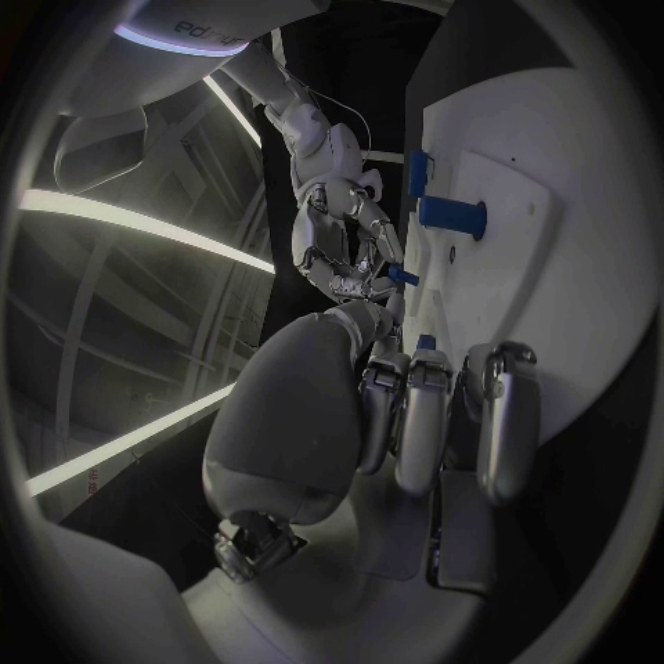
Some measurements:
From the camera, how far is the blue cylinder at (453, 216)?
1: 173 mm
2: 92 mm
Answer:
2: 92 mm
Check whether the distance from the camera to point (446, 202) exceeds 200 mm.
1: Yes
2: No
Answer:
2: No
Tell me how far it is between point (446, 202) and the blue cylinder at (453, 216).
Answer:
8 mm.
